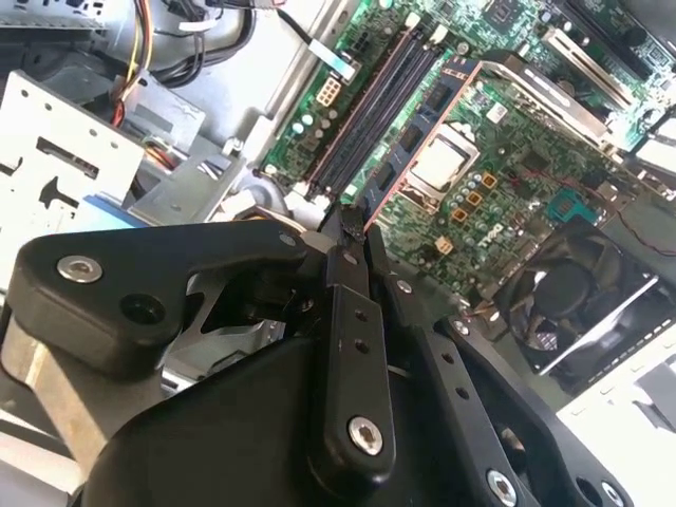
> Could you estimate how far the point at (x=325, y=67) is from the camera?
Depth: 310 mm.
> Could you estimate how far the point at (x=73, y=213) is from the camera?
Depth: 210 mm.
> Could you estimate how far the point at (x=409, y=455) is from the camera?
Depth: 71 mm.
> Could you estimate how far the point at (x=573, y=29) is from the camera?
Depth: 292 mm.
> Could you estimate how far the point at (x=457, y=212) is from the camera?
Depth: 358 mm.
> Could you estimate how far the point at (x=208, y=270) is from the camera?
Depth: 87 mm.
